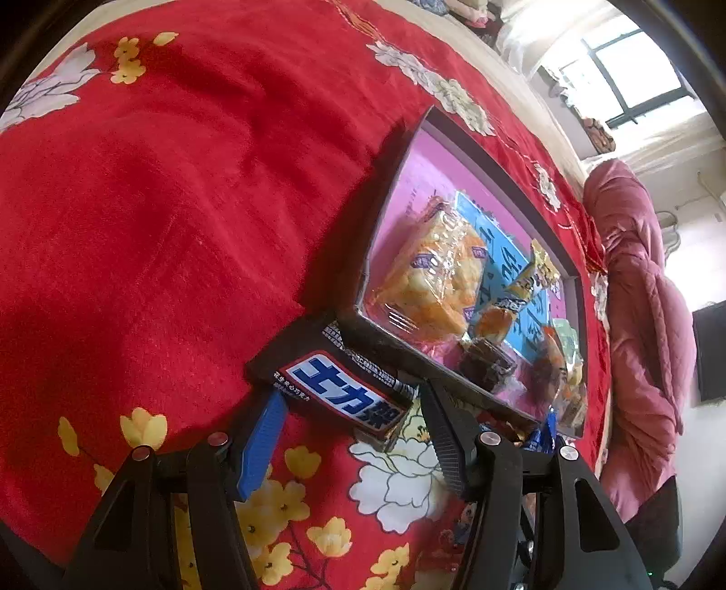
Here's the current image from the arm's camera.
farther from camera: point 483,132 than point 140,167?
A) Yes
B) No
A
Tell me how far it is between the chocolate bar near 343,390 and point 234,381.
A) 78 mm
B) 42 mm
B
Could you estimate how far point 234,381 is from the camera?
A) 356 mm
B) 96 mm
C) 185 mm
B
Quick one: depth of the chocolate bar near 343,390?
A) 51 mm
B) 106 mm
B
Is point 422,420 more in the foreground than point 180,331?
A) Yes
B) No
B
How far does point 462,333 lie from the point of view of this shot?
A) 28 mm
B) 62 mm
C) 13 mm
D) 135 mm
D
